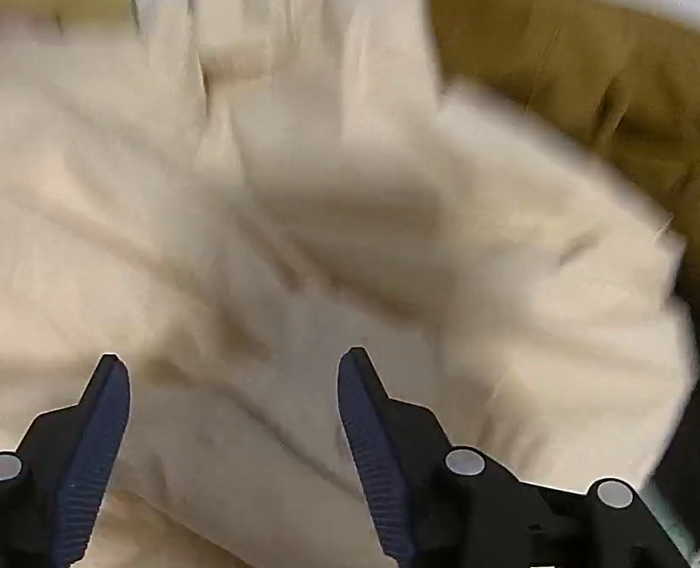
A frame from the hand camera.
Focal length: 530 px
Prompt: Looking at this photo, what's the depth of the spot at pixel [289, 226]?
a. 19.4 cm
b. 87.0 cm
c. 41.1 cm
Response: a.

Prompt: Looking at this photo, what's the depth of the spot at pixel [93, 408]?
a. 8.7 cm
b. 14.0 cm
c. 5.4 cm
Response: a.

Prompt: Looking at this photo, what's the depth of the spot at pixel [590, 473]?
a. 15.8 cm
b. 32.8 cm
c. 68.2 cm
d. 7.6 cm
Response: a.

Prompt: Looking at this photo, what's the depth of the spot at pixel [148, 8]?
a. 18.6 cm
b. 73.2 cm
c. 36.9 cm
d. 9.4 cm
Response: c.

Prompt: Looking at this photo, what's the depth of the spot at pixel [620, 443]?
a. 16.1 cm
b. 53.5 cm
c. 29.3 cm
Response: a.

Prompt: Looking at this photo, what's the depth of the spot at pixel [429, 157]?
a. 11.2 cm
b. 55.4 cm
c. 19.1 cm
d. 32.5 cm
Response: c.

